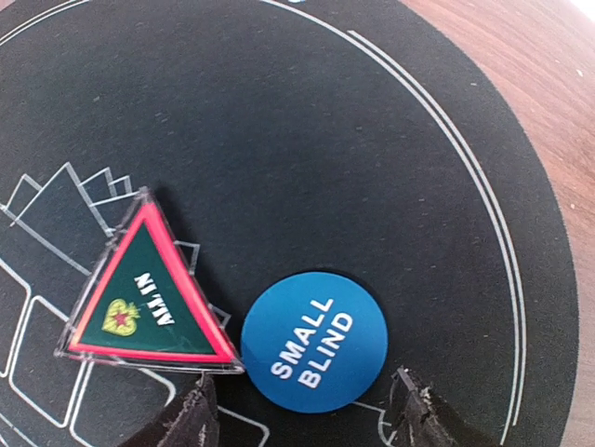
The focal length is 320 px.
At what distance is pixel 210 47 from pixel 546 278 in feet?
0.620

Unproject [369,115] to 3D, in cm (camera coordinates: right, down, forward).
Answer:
(2.8, -4.4, 12.3)

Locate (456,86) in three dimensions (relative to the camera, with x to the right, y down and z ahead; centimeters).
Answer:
(7.6, -6.7, 13.4)

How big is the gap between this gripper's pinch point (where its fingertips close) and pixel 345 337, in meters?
0.022

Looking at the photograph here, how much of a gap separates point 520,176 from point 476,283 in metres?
0.061

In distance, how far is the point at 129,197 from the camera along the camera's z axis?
0.342 ft

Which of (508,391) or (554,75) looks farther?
(554,75)

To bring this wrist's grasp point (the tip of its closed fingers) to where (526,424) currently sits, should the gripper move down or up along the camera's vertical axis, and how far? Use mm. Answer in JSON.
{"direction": "down", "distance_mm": 41}

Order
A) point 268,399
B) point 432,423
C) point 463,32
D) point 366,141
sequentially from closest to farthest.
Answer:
point 432,423 → point 268,399 → point 366,141 → point 463,32

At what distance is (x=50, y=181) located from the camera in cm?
10.1

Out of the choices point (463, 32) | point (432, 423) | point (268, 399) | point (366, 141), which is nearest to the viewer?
point (432, 423)

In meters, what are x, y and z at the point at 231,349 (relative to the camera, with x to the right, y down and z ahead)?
(-0.023, 0.041, 0.094)

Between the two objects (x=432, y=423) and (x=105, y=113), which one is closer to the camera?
(x=432, y=423)

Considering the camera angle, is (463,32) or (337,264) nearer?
(337,264)

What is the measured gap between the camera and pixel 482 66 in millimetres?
144

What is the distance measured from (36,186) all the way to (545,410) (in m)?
0.255

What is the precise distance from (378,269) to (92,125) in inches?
5.08

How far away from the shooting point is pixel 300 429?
9.4cm

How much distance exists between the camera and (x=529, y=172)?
0.423 ft

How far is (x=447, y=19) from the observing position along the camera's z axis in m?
0.151

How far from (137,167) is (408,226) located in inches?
4.13

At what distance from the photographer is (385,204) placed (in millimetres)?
115

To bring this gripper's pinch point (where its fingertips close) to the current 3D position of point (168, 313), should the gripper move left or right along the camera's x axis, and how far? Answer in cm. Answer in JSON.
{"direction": "left", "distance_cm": 4.5}

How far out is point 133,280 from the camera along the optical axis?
95 millimetres

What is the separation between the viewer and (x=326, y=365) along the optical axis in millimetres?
95

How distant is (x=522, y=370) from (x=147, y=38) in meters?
0.232

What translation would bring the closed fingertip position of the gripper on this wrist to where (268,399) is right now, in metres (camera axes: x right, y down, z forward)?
(-0.013, 0.006, 0.003)
